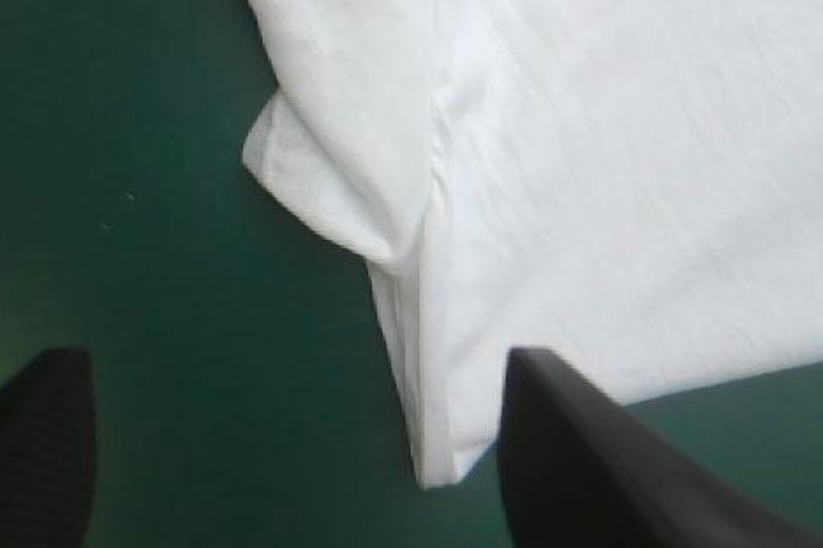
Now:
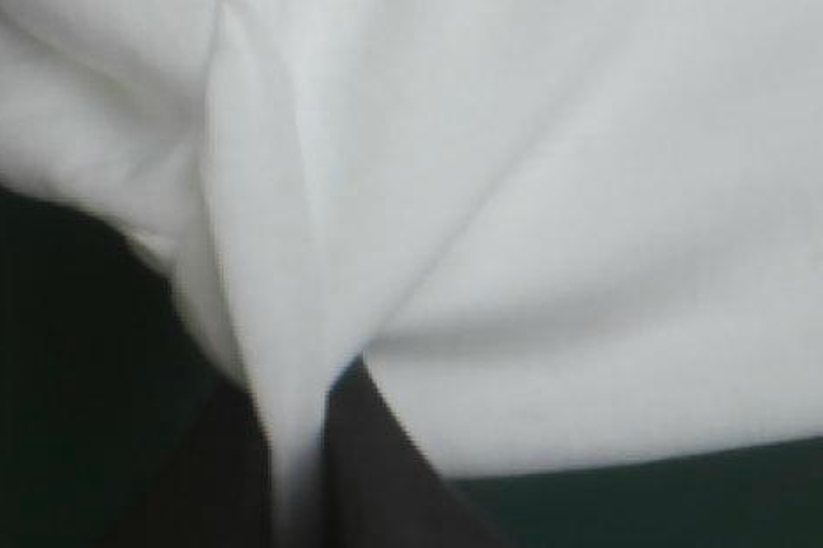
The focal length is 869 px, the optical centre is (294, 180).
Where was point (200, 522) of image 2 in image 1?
on the gripper
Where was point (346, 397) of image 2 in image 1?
on the gripper
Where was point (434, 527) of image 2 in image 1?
on the gripper
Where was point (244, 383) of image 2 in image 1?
on the gripper
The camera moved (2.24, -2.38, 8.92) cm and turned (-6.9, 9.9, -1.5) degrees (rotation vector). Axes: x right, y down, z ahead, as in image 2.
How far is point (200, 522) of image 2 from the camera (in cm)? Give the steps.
Same point in image 1: it moves with the camera, so can't triangulate
Depth ≈ 7.5 cm
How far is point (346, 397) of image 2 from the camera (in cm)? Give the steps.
Same point in image 1: it moves with the camera, so can't triangulate
Depth ≈ 9.9 cm
